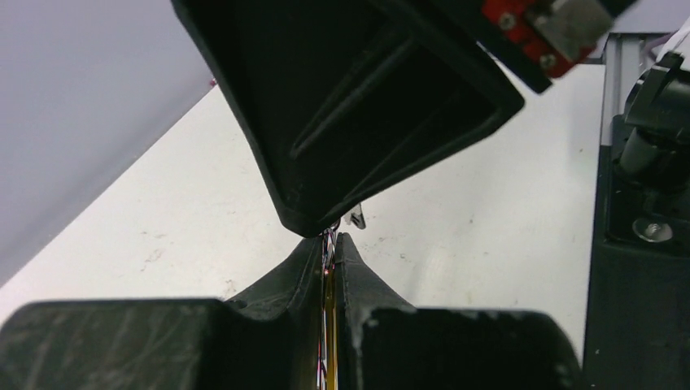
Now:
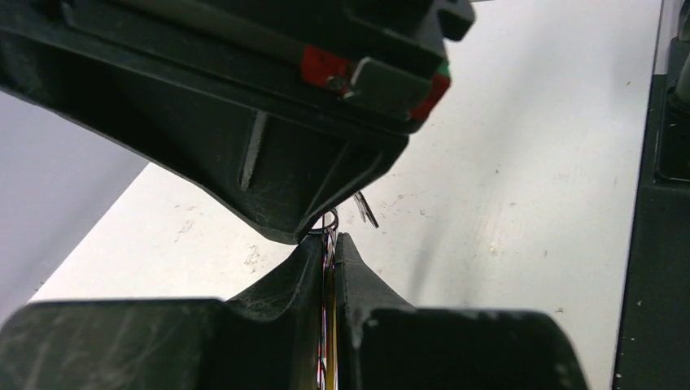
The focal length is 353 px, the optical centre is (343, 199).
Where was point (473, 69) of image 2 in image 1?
hidden
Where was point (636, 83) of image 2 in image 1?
[587, 151]
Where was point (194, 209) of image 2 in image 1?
[164, 237]
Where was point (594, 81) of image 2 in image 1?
[553, 146]
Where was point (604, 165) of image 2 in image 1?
[564, 222]
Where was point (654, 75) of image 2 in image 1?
[601, 145]
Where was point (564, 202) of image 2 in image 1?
[531, 254]
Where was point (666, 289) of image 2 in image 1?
[619, 339]
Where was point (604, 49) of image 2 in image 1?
[561, 118]
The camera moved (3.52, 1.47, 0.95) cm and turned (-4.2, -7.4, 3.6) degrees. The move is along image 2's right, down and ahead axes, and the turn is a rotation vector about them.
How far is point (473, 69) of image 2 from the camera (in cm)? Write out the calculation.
In image 1: hidden, so can't triangulate
Estimated depth ≈ 47.5 cm
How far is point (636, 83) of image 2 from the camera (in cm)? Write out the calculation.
In image 1: (587, 151)
Lens distortion: small
Corrected for the turn = (587, 151) rotated by (4.2, 7.4, -3.6) degrees = (661, 99)
Parallax in x = 661 - 636 = 25 px
Pixels from centre = 661 - 343 = 318 px
Depth = (focal length × move right - pixels from centre × move ahead) / parallax = (353 × 3.52 - 318 × 0.95) / 25 = (1242.56 - 302.1) / 25 = 940.46 / 25 = 37.6 cm
